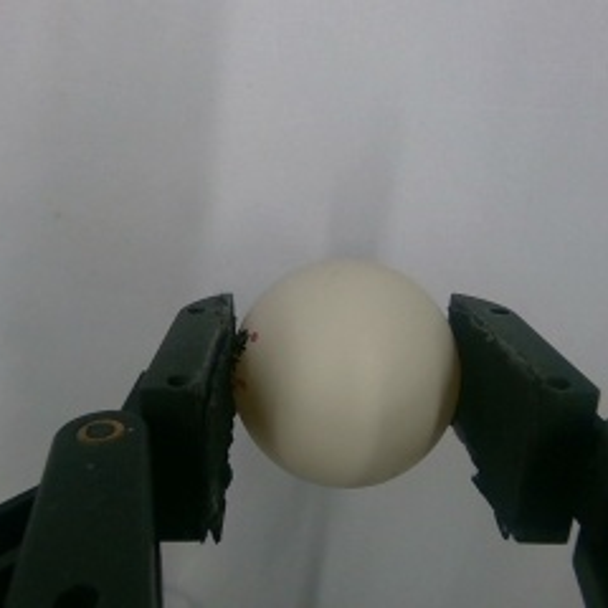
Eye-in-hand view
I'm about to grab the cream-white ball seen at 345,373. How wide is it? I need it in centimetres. 3.5 cm
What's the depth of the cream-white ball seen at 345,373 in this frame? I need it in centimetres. 7.4 cm
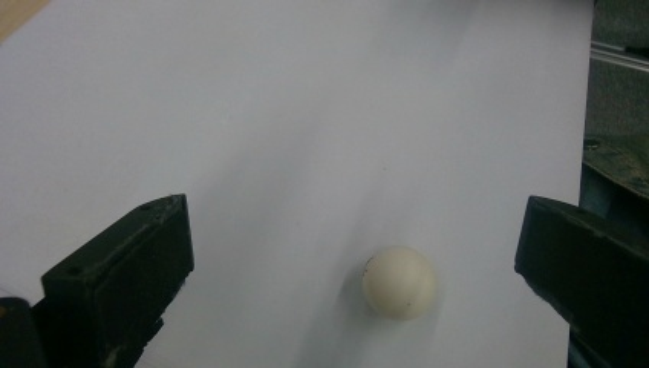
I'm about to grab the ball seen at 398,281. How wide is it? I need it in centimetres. 3.9 cm
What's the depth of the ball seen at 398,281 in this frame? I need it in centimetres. 16.9 cm
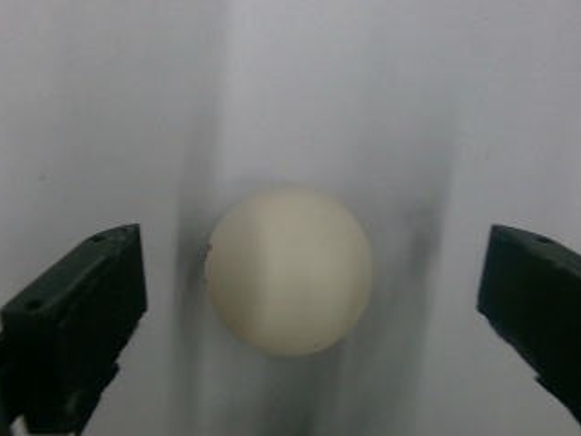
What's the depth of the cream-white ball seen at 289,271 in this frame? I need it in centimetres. 8.3 cm
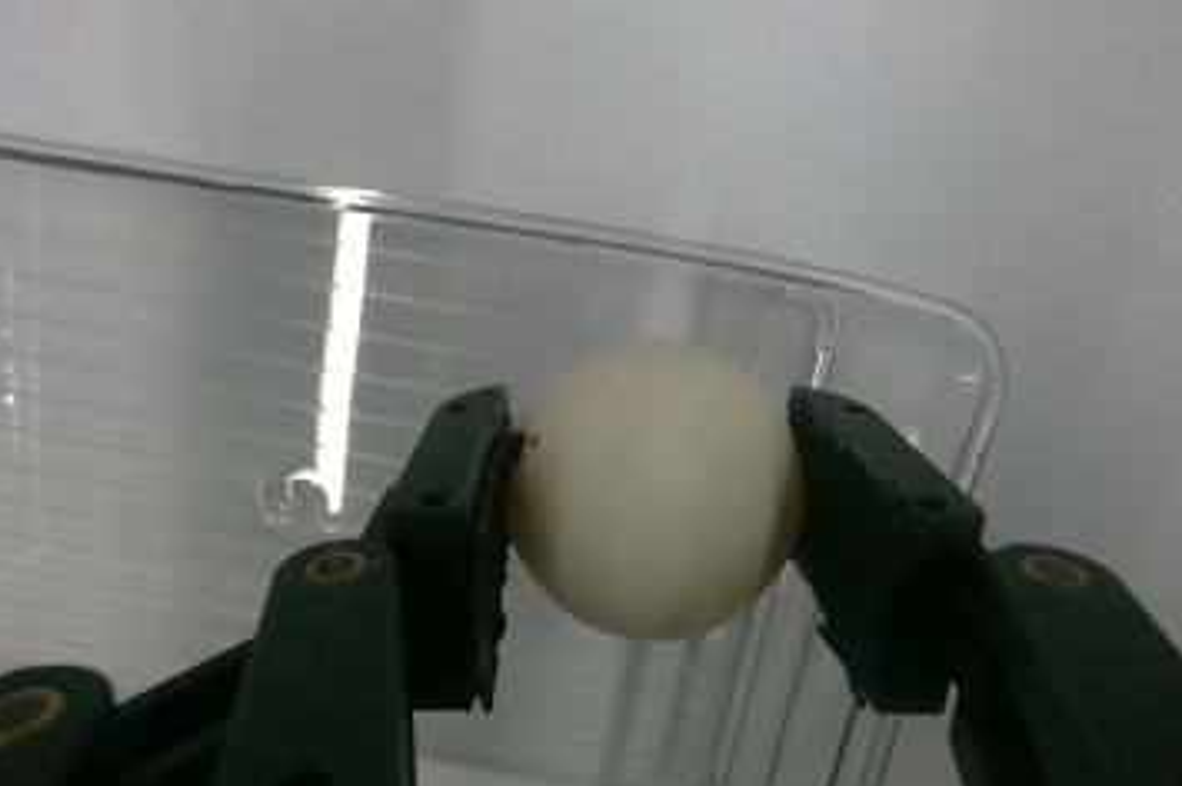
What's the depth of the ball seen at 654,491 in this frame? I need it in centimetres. 7.5 cm
